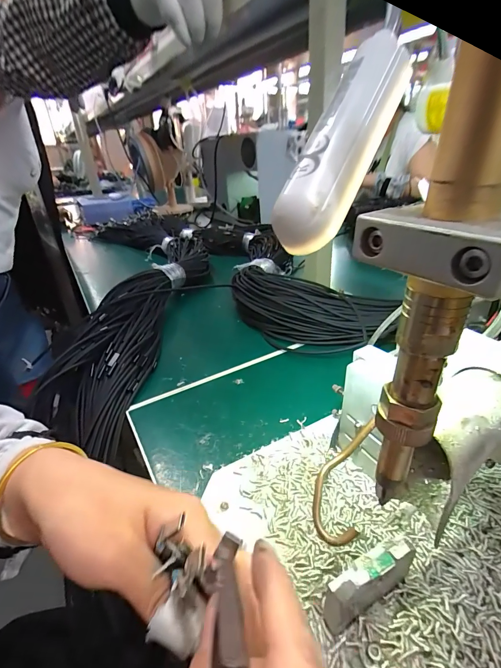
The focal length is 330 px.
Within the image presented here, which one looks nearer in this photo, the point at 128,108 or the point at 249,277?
the point at 249,277

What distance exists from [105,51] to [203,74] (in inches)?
40.52

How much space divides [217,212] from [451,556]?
1.24 metres

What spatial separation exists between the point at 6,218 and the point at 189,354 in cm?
48.9

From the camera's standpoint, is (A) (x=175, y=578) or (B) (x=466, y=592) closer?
(A) (x=175, y=578)

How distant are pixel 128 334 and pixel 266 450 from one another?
259mm

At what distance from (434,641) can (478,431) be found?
0.375 ft

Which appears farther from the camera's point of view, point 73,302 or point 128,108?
point 128,108

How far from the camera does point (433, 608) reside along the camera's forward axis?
0.17 meters

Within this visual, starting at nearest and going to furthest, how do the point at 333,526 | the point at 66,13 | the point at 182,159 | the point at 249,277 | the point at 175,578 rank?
1. the point at 175,578
2. the point at 333,526
3. the point at 66,13
4. the point at 249,277
5. the point at 182,159

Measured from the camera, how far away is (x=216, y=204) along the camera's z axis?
4.227 ft

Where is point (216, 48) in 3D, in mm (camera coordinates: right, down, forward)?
(-99, -816, 941)

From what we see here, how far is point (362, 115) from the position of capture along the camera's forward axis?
113 millimetres

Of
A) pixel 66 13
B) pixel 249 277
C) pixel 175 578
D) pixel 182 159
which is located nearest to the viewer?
pixel 175 578

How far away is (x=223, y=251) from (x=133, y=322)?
18.01 inches

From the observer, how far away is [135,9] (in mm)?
326

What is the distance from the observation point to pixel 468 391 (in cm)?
14.3

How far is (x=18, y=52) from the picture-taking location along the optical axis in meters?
0.41

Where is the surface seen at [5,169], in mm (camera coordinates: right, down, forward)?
(-473, -317, 634)

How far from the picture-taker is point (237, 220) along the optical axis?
3.857 ft

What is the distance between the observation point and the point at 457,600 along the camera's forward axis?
17.5 cm

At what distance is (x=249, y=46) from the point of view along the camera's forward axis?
32.37 inches

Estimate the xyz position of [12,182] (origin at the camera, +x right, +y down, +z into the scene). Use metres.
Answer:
(-0.480, -0.306, 0.662)
